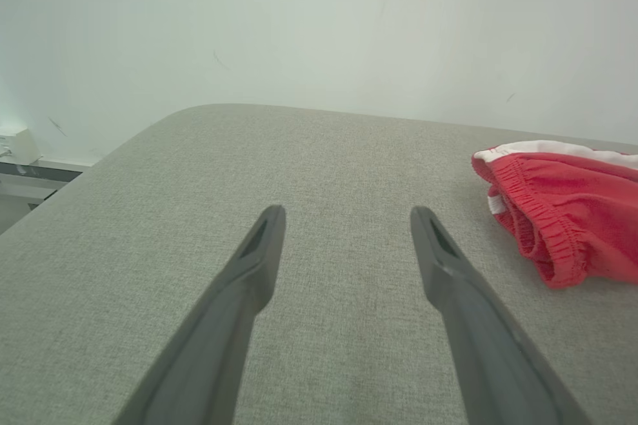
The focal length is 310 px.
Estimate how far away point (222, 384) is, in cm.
6.1
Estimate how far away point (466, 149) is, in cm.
36.2
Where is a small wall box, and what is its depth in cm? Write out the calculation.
Position in the image: (13, 142)
Edges: (6, 126), (23, 164)
Span in pixels = sqrt((23 - 6)^2 + (164 - 126)^2) = 42 px
True span ≈ 10.6 cm
Depth = focal length * true span / span in pixels = 310 * 10.6 / 42 = 78.2 cm
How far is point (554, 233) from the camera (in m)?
0.199
